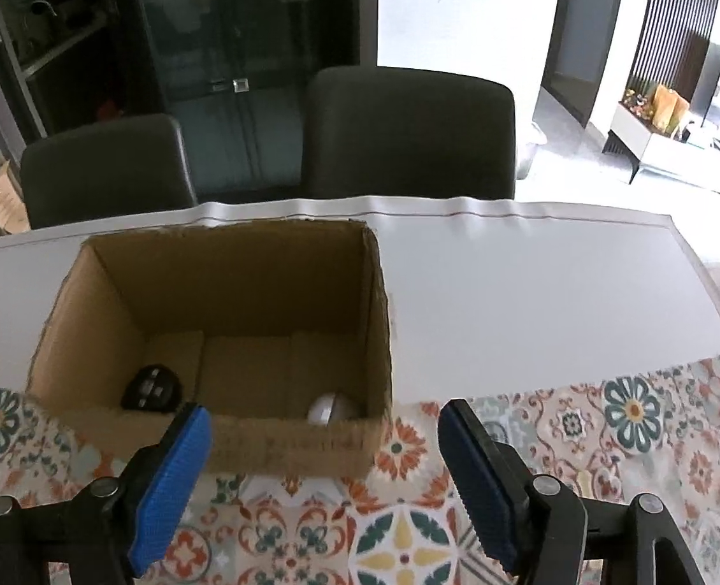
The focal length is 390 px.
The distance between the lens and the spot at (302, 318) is 35.7 centimetres.
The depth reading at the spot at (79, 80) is 156.1 centimetres.
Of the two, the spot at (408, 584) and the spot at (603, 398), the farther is the spot at (603, 398).
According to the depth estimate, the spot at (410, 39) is 105.4 centimetres from the camera.
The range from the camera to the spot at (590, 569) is 24.5 centimetres.
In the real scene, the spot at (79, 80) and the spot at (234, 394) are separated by 230.0 centimetres, point to point.
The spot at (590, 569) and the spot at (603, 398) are 18.1 centimetres apart.
